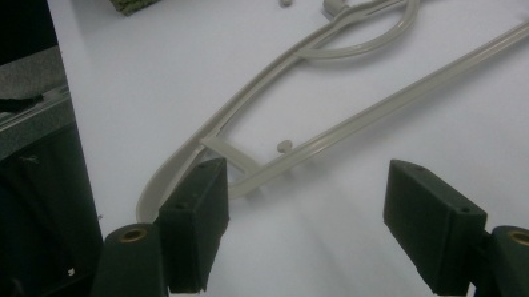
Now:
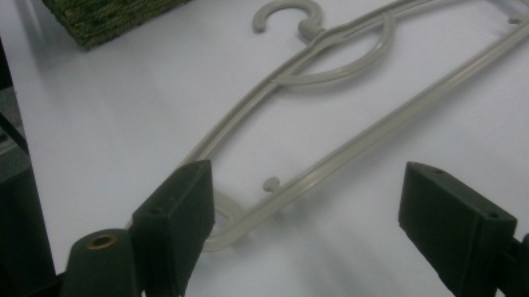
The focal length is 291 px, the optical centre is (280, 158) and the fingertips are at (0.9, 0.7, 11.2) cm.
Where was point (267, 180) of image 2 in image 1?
[281, 142]
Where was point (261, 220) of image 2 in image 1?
[272, 177]
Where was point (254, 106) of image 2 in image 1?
[275, 76]
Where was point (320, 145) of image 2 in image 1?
[332, 116]
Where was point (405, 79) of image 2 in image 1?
[422, 58]
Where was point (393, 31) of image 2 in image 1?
[416, 11]
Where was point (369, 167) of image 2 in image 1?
[377, 138]
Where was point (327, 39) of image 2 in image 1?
[349, 16]
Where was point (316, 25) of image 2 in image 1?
[341, 2]
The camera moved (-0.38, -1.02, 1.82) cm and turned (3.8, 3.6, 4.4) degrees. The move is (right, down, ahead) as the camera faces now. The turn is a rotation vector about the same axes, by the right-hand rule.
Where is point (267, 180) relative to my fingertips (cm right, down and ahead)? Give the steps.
Same point in image 1: (281, 142)
Lens distortion: small
With the camera's turn undone = (281, 142) rotated by (-3.8, -3.6, -4.4) degrees = (262, 162)
Shift in y = 162 − 180 = -18 px
Pixels from centre = 162 − 158 = 4 px
Depth = (focal length × move down − pixels from centre × move ahead) / shift = (291 × (-1.02) − 4 × 1.82) / (-18) = (-296.82 − 7.28) / (-18) = -304.1 / (-18) = 16.9 cm
Right of the camera = (x − centre x) × depth / focal length = (267 − 280) × 16.9 / 291 = -0.8 cm
Down from the camera = (y − centre y) × depth / focal length = (180 − 158) × 16.9 / 291 = 1.3 cm
From the fingertips = (right, down, depth) − fingertips = (-0.8, 1.3, 16.9) − (0.9, 0.7, 11.2) = (-1.7, 0.6, 5.7) cm
Would the fingertips close on that exact spot? no
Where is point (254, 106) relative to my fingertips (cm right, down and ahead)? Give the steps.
Same point in image 1: (275, 76)
Lens distortion: small
With the camera's turn undone = (275, 76) rotated by (-3.8, -3.6, -4.4) degrees = (251, 98)
Shift in y = 98 − 106 = -8 px, too small to triangulate
Estimated depth ≈ 21.3 cm
Right of the camera = (x − centre x) × depth / focal length = (254 − 280) × 21.3 / 291 = -1.9 cm
Down from the camera = (y − centre y) × depth / focal length = (106 − 158) × 21.3 / 291 = -3.8 cm
From the fingertips = (right, down, depth) − fingertips = (-1.9, -3.8, 21.3) − (0.9, 0.7, 11.2) = (-2.8, -4.5, 10.1) cm
Would the fingertips close on that exact spot? no
